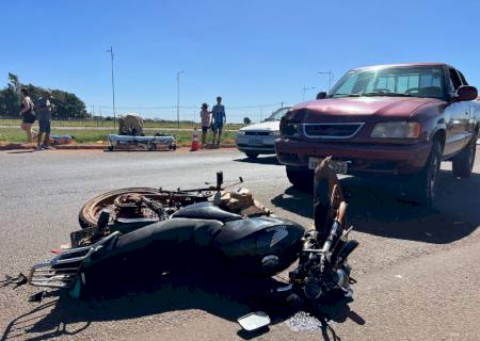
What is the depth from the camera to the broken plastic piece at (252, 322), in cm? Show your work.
Edges: (240, 326), (268, 315)
Physical size across the line of sight ≈ 17.8 cm
Apparent size = √((268 - 240)² + (326 - 315)²) = 30 px
Focal length ≈ 440 px
Depth = focal length · physical size / apparent size = 440 · 17.8 / 30 = 261.1 cm
